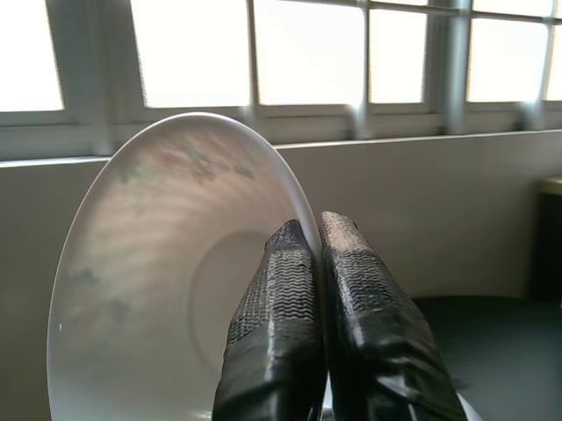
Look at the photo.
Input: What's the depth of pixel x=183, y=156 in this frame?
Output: about 14.6 centimeters
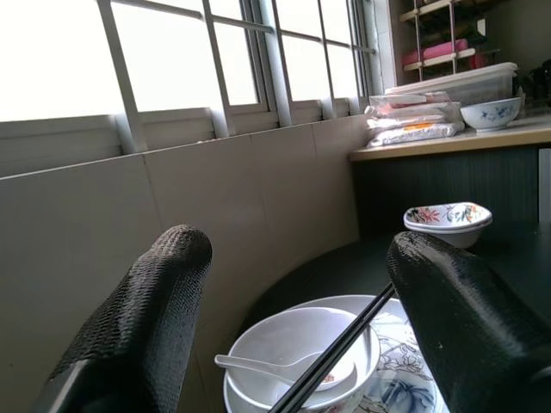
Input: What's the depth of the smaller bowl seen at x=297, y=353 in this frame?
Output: about 36.6 centimeters
